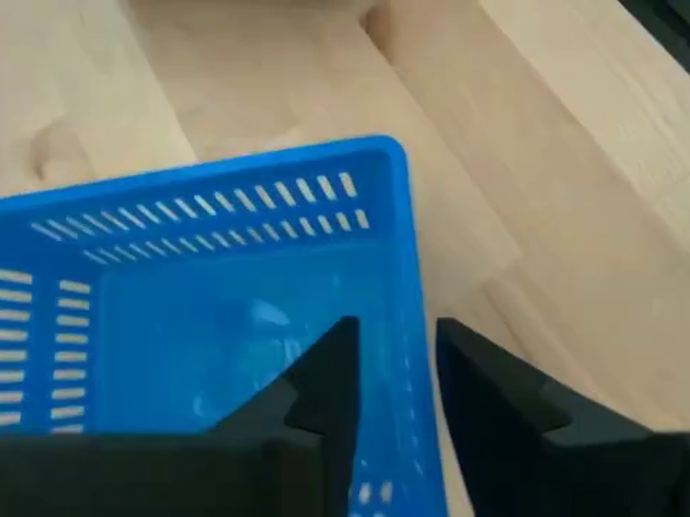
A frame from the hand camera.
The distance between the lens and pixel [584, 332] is 153 mm.
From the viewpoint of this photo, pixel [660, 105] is 164 mm away.
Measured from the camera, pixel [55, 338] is 163 mm away.
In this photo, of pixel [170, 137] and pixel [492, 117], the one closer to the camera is pixel [492, 117].
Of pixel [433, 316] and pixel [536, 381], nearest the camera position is pixel [536, 381].
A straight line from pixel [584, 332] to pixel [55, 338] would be 181 mm long.
